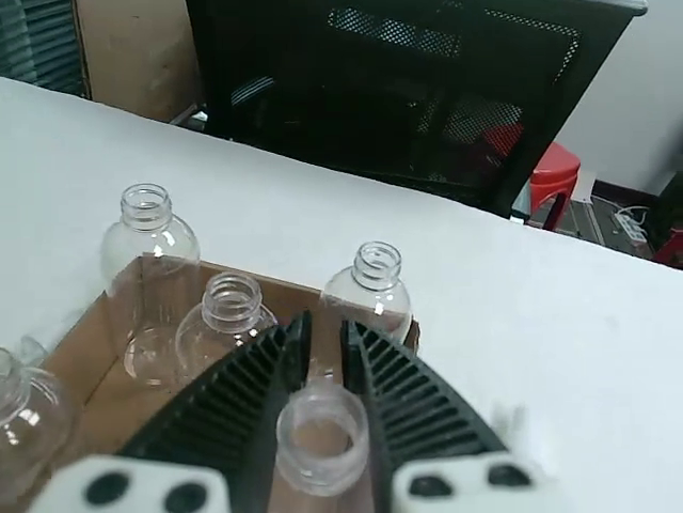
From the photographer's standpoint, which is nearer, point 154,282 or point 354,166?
point 154,282

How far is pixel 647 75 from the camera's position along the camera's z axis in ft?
5.864

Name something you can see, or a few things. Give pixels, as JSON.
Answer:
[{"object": "clear bottle", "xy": [321, 438]}]

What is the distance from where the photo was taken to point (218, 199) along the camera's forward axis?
38.6 cm

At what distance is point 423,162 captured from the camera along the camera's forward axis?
60.9 centimetres

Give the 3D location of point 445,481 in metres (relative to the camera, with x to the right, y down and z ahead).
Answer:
(0.015, 0.035, 0.076)

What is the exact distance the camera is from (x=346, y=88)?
55.0cm

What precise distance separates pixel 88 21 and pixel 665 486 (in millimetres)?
1133

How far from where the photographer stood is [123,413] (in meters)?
0.232

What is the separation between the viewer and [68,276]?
29.9 cm

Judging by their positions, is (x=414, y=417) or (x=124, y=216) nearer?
(x=414, y=417)

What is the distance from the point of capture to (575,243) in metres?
0.436

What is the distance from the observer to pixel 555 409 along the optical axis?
0.957ft

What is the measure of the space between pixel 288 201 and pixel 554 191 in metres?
1.172

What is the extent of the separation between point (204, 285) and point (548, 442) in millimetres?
208

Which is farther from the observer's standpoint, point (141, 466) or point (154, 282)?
point (154, 282)

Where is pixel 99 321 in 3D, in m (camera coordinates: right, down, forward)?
(-0.116, 0.029, 0.222)

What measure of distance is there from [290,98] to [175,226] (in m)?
0.427
